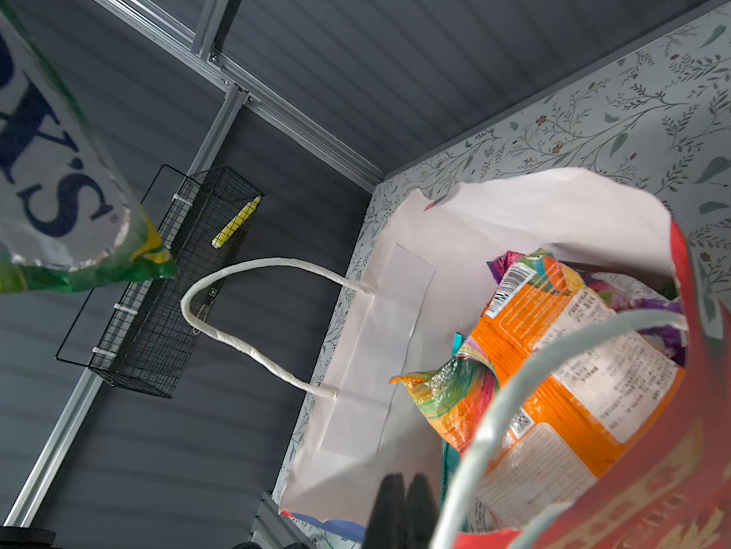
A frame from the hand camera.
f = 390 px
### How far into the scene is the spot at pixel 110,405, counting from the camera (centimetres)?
Roughly 73.0 centimetres from the viewpoint.

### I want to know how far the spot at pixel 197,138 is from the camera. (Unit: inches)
Somewhere near 32.4 inches.

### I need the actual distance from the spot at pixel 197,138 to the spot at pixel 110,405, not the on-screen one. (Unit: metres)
Best guess: 0.486 metres.

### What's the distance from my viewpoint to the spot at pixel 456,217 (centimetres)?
Close to 22.0 centimetres.

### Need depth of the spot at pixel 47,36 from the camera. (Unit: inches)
Its depth is about 28.3 inches.

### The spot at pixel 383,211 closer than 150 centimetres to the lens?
yes

